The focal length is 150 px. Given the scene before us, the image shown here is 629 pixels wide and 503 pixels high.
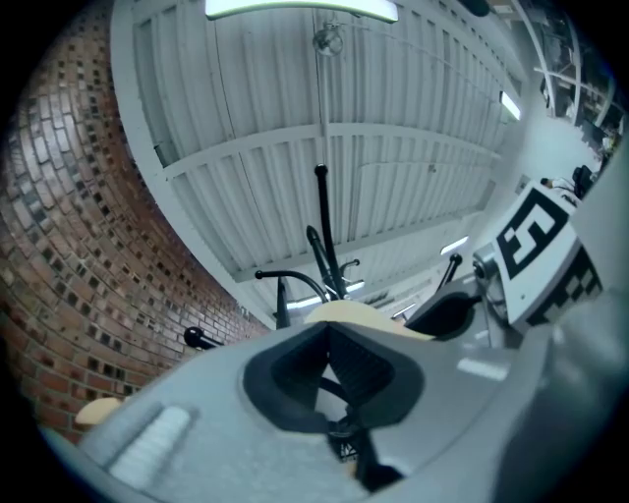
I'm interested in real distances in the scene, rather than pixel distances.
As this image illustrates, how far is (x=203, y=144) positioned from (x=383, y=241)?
7.798ft

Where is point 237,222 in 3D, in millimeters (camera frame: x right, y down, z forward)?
(-870, -295, 1418)

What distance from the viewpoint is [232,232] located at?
1469mm

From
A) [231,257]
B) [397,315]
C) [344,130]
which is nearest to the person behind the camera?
[344,130]

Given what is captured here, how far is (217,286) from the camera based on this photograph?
1279 mm

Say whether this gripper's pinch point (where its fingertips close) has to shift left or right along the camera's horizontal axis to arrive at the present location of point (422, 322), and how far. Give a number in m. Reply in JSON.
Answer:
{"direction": "right", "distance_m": 0.117}

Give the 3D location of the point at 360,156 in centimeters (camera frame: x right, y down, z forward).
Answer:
(40.1, -95.5, 133.3)

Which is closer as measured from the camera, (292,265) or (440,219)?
(292,265)

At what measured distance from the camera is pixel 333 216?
1759 mm

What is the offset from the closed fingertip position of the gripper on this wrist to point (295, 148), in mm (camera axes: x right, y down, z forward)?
(-229, -944, 1027)

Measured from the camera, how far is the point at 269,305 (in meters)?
2.665

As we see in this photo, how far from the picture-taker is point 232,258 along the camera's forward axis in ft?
5.564

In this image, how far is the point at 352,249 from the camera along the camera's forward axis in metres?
2.061

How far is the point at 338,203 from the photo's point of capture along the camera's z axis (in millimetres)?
1659

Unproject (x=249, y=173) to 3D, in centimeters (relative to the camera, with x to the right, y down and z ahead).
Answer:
(-63.3, -68.6, 115.3)

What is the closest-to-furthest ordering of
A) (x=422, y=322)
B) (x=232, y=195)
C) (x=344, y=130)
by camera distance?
(x=422, y=322), (x=344, y=130), (x=232, y=195)

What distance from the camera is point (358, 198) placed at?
5.510ft

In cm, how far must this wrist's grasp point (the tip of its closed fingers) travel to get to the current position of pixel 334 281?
13.5

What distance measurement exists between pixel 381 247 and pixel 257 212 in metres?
2.027

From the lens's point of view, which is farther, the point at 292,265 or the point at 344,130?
the point at 292,265

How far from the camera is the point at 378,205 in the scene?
183.5cm

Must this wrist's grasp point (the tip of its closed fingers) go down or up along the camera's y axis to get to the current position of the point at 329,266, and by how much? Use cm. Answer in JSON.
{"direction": "up", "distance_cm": 2.5}

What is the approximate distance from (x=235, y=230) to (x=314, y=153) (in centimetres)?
111.7

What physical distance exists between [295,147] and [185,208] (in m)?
1.189

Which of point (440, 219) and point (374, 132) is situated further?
point (440, 219)

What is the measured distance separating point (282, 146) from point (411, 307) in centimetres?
632.4

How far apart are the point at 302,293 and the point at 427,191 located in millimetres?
2728
